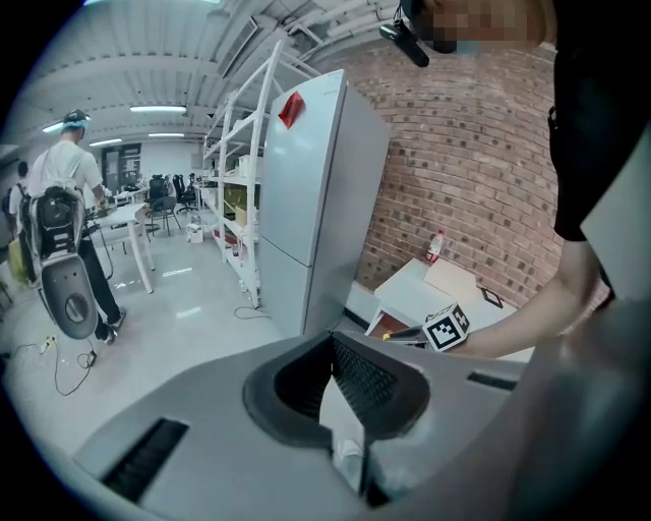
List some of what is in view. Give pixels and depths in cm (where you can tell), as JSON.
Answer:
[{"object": "backpack", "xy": [63, 203]}, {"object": "tall grey fridge", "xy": [315, 193], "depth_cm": 58.0}]

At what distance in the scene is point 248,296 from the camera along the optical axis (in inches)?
52.18

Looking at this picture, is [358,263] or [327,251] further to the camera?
[358,263]

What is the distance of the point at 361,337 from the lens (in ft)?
0.31

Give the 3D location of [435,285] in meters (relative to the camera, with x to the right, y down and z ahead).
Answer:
(0.486, 0.125, 0.605)

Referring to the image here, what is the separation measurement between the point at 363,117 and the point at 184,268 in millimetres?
2226

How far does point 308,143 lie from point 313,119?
0.347 feet

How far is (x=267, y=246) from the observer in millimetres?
921

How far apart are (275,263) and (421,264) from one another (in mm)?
887

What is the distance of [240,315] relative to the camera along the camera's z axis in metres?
1.12

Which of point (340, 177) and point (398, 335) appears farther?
point (340, 177)

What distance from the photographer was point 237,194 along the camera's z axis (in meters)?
1.55

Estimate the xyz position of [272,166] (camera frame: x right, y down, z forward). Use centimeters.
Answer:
(-29.9, -49.0, 72.5)

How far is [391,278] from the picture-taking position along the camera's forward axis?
24.43 inches

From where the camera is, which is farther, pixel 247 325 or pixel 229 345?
pixel 247 325

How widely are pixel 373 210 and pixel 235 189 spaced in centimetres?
153.5

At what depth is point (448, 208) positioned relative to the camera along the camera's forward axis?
0.74m

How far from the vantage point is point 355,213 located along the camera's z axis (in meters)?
0.83
